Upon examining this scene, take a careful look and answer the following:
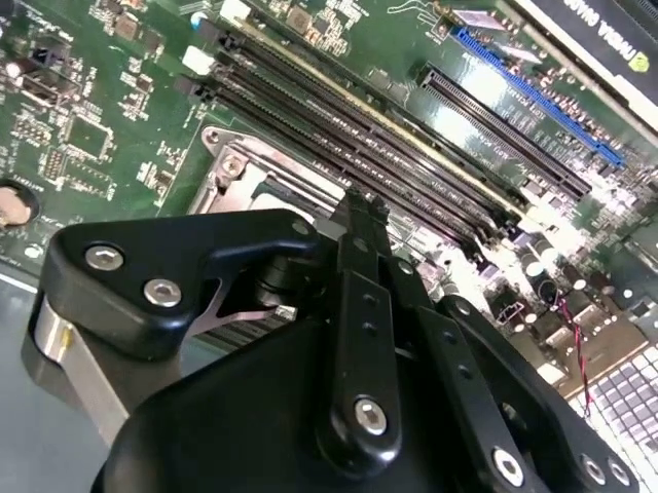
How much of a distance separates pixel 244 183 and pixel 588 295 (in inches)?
6.95

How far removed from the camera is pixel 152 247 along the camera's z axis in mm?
81

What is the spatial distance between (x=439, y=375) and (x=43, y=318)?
76 millimetres

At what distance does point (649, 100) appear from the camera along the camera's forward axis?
0.10 meters

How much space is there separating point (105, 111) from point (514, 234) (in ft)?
0.59

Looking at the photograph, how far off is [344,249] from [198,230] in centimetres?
4.0

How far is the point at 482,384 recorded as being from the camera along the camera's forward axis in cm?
8.0

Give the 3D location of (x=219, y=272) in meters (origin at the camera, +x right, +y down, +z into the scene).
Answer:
(-0.024, 0.006, 0.092)

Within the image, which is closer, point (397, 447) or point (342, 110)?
point (397, 447)

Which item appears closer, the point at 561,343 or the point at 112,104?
the point at 112,104

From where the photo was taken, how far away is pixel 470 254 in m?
0.19

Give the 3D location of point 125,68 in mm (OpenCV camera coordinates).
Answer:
(-78, -69, 157)

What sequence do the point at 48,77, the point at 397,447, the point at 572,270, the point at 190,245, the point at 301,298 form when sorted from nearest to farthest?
the point at 397,447 < the point at 190,245 < the point at 301,298 < the point at 48,77 < the point at 572,270

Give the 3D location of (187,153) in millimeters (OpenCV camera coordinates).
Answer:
(-60, -39, 175)

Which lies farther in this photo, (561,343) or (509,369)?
(561,343)

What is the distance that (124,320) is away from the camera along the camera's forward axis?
0.07m

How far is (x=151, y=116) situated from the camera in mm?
167

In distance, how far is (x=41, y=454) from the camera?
16.9cm

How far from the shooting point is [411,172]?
0.580ft

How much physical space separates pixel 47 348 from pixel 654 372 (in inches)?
8.84

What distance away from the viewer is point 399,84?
0.16 metres

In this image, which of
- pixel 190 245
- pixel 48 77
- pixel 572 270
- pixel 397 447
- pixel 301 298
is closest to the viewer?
pixel 397 447
